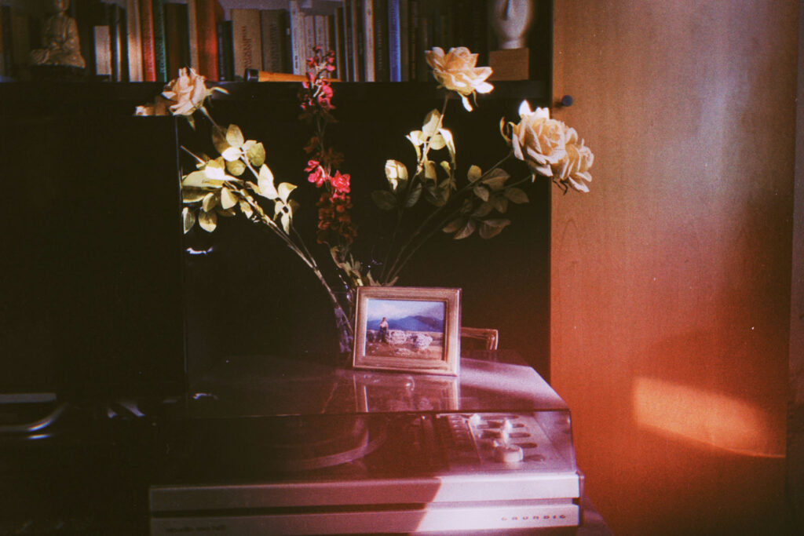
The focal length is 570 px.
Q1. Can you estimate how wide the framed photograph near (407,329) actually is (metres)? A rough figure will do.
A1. Probably around 0.16 metres.

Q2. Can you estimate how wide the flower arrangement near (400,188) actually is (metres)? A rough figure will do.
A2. Probably around 0.66 metres.

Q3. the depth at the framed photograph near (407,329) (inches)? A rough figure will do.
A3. I'd say 34 inches.

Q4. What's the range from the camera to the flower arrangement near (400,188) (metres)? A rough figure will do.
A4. 0.93 metres or so.

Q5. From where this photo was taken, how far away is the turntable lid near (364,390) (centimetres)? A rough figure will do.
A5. About 82 centimetres from the camera.

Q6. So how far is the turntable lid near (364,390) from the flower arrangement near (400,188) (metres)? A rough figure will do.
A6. Somewhere around 0.33 metres.

